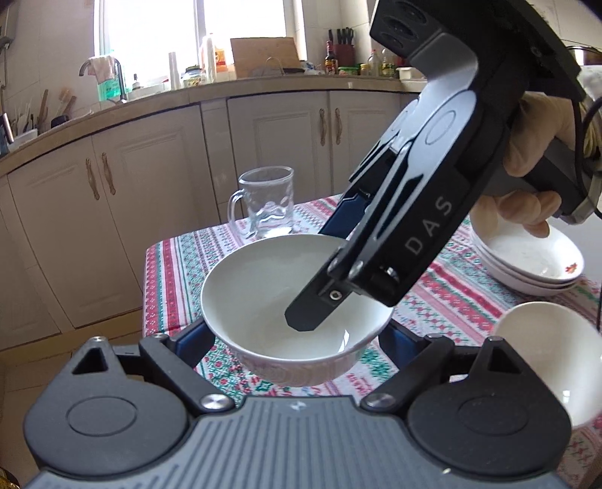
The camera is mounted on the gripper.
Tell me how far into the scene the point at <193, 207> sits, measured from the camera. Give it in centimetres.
around 91.2 cm

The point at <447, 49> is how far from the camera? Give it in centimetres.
around 7.7 cm

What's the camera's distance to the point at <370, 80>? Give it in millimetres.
around 917 mm

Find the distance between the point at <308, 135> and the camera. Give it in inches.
around 38.4 in

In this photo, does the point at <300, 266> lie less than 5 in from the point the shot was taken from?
no

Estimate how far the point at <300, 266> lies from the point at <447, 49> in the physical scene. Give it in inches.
around 6.2 in

